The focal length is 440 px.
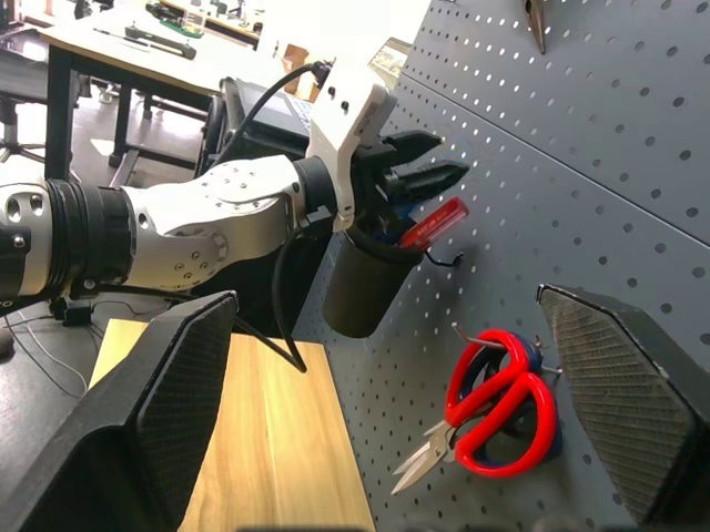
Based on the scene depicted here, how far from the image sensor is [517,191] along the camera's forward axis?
0.332m

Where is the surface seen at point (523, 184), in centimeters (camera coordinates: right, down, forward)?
(13.0, -6.1, 32.7)

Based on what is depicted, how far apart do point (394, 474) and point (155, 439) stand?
39.4cm

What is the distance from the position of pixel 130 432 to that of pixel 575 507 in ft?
0.870

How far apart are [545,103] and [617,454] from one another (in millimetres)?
303

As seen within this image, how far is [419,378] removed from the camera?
15.76 inches

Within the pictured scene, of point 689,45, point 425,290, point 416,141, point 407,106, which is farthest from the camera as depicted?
point 407,106

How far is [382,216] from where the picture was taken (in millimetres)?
310

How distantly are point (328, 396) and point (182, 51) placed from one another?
4.156 feet

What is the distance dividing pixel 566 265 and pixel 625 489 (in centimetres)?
22.8

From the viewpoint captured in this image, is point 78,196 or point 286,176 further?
point 286,176

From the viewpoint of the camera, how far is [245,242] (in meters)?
0.287

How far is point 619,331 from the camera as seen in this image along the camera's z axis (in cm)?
7.6

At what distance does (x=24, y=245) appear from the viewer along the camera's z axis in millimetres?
221

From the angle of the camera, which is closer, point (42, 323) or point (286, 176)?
point (286, 176)

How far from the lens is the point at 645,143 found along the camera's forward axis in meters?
0.247

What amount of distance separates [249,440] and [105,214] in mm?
298

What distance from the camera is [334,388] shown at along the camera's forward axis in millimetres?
569

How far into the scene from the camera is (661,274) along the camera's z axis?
0.743 ft

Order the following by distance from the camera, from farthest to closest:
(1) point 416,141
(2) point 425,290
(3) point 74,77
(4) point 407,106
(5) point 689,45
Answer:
(3) point 74,77 > (4) point 407,106 > (2) point 425,290 > (1) point 416,141 > (5) point 689,45

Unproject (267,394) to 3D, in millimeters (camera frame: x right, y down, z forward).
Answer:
(-96, 153, 520)

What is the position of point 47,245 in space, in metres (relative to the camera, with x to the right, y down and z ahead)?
(-0.159, -0.011, 0.229)

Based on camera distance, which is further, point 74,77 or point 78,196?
point 74,77
